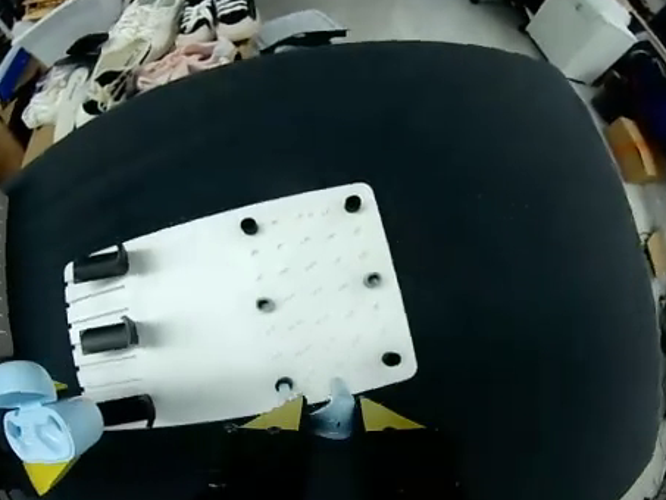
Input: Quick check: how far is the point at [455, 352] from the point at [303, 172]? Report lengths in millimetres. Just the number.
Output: 195
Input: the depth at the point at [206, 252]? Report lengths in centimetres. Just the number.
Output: 23.0
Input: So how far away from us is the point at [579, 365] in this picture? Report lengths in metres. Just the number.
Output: 0.230
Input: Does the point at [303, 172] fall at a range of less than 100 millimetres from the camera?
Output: No.
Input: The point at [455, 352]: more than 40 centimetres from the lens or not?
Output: No.
